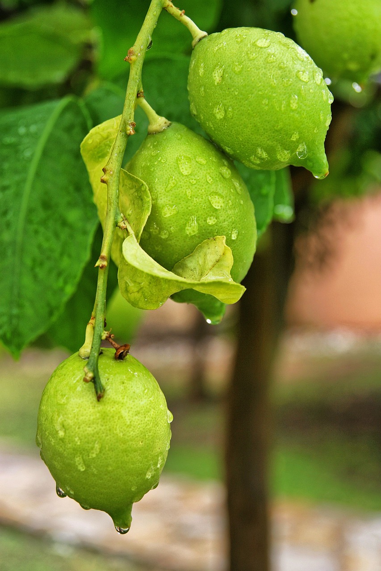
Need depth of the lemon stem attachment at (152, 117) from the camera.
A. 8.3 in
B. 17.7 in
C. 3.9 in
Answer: B
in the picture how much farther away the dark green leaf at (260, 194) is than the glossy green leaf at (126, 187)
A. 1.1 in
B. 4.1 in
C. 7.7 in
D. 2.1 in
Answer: B
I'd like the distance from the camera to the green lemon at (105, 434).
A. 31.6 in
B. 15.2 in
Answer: B
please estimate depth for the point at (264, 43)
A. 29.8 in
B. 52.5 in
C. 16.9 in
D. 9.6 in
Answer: C
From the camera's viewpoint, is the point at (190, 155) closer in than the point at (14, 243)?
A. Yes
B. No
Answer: A
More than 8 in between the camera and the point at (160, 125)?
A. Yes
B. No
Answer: A
